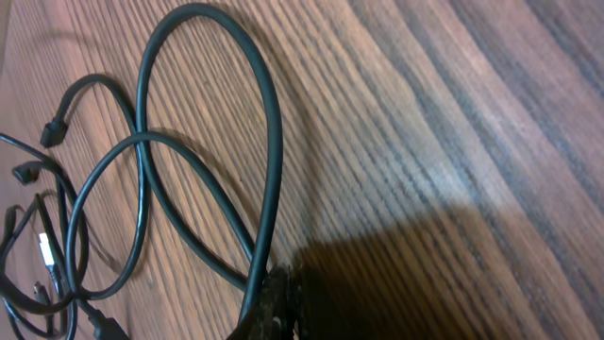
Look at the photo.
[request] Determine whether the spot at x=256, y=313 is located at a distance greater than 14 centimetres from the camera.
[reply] No.
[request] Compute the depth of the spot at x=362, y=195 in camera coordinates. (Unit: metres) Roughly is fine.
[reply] 0.08 metres.
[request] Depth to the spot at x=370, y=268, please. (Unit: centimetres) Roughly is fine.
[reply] 8 centimetres.
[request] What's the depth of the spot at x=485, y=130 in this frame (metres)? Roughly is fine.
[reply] 0.06 metres.
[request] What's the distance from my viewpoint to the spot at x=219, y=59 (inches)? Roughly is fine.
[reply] 4 inches.
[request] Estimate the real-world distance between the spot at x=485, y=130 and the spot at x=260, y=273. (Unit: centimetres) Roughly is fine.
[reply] 7 centimetres.
